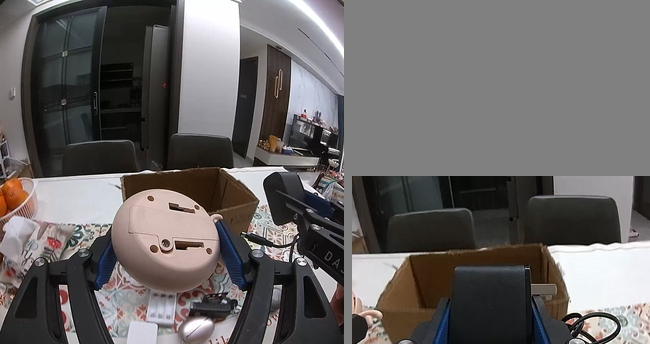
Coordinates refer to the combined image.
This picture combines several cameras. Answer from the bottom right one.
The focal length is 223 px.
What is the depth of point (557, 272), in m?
0.268
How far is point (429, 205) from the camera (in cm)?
166.4
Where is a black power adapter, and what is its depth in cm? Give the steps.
Pixel: (489, 314)
Endpoints: (449, 314), (531, 314)
Span in pixels = 531 − 449 = 82 px
Real span ≈ 4.0 cm
Depth = focal length × real span / span in pixels = 223 × 4.0 / 82 = 10.9 cm
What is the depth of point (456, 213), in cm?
76.6
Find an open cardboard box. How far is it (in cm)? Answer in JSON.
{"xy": [429, 282], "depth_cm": 38.3}
